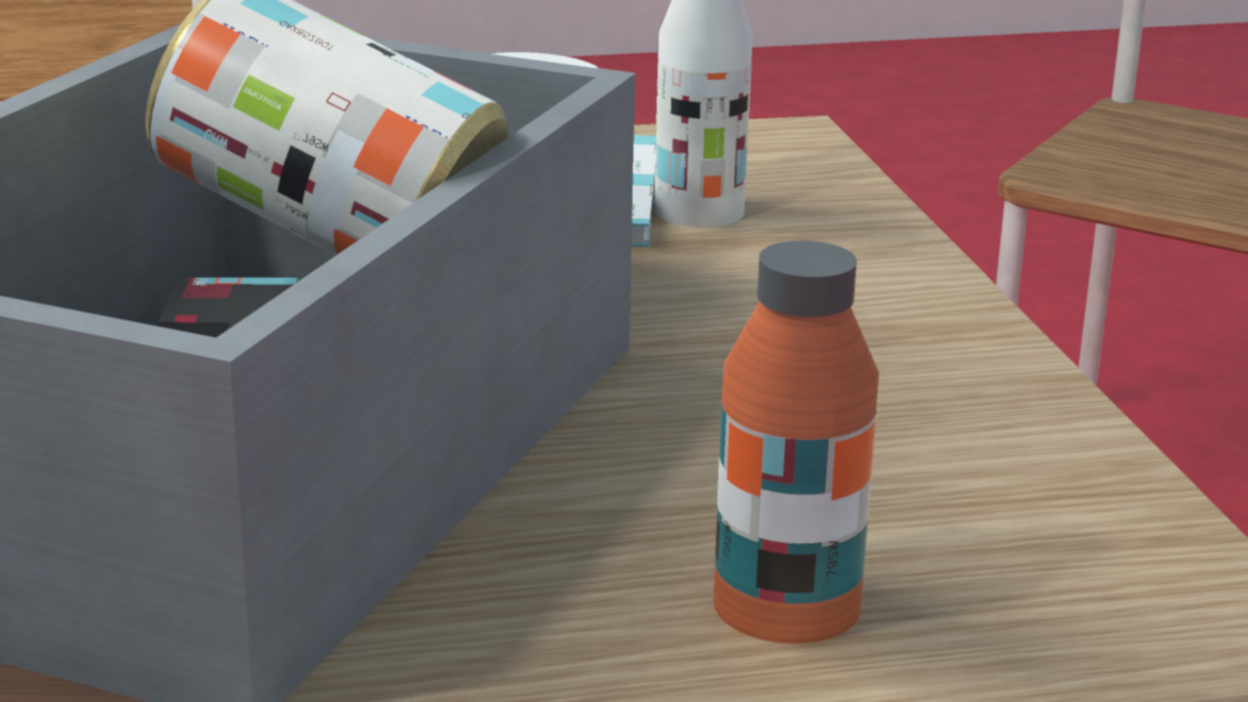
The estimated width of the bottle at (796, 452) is 4.7 centimeters.
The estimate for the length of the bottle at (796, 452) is 12.9 centimeters.
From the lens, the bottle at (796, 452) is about 62.5 centimeters away.
